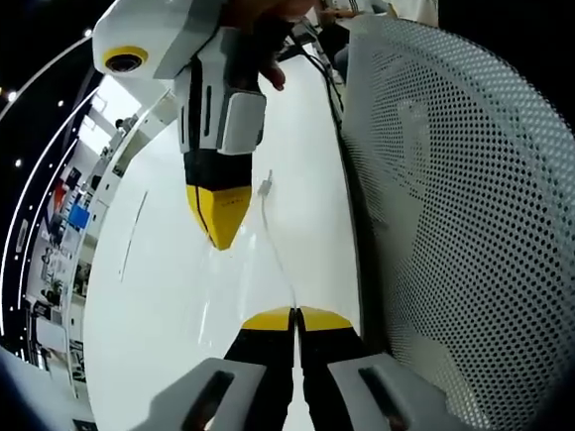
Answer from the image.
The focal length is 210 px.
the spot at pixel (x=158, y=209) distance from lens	45.0 centimetres
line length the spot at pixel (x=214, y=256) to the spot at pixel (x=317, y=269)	15.4 centimetres
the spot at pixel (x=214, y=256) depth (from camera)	28.1 centimetres
